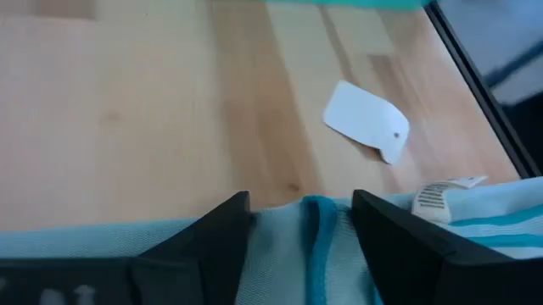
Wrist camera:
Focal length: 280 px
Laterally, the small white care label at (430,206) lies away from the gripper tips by 6cm to the right.
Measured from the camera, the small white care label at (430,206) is 12cm away.
